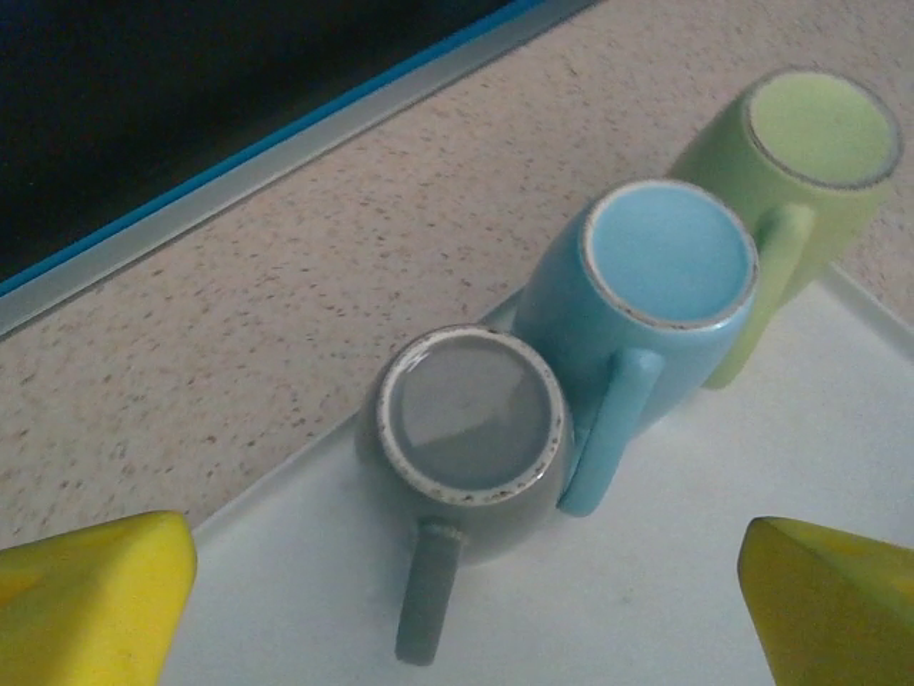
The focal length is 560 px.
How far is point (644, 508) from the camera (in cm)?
24.6
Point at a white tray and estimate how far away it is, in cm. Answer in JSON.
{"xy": [620, 596], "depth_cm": 23.1}
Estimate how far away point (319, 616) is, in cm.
22.5
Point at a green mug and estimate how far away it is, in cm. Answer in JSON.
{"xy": [801, 156], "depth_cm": 19.1}
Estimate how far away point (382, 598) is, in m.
0.23
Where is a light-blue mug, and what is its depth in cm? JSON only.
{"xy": [636, 300], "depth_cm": 16.9}
